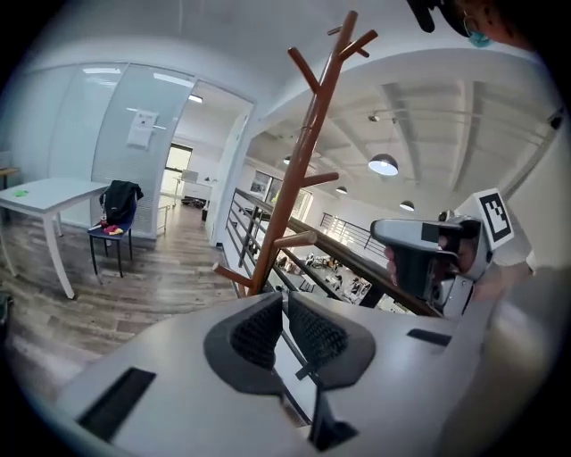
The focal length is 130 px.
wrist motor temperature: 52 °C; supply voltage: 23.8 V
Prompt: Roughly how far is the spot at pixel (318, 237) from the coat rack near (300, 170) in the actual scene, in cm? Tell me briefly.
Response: Roughly 58.3cm.

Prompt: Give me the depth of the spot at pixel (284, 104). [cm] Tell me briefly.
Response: Estimated at 131.4cm.

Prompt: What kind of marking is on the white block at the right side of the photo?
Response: A black and white square marker

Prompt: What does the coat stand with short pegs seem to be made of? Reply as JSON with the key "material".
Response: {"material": "wood"}

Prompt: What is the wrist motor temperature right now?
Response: 52 °C

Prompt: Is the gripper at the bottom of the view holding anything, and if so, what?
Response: Nothing, it looks empty

